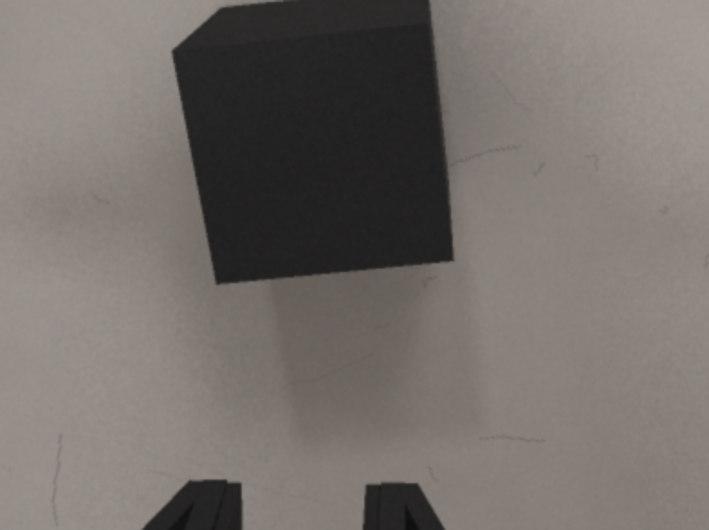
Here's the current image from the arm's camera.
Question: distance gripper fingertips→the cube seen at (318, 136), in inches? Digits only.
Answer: 2.9

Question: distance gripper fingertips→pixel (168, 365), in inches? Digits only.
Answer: 5.2

